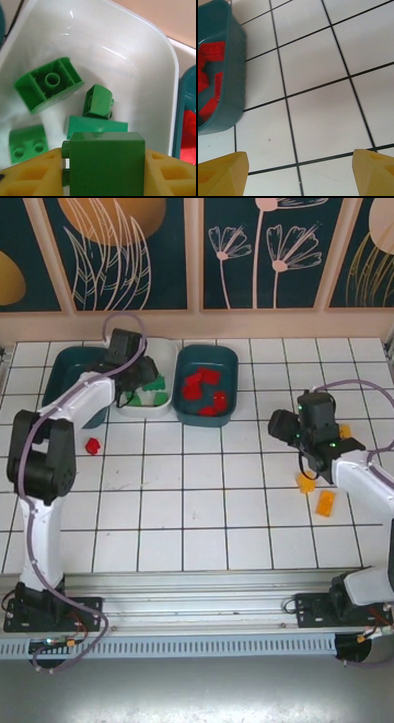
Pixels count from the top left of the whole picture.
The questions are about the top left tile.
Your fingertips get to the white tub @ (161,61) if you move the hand 7 centimeters to the right, 3 centimeters up and 12 centimeters forward.
